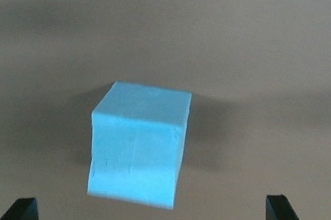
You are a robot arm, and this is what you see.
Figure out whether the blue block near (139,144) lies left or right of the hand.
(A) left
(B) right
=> (A) left
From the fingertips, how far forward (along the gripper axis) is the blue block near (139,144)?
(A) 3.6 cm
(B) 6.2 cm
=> (B) 6.2 cm
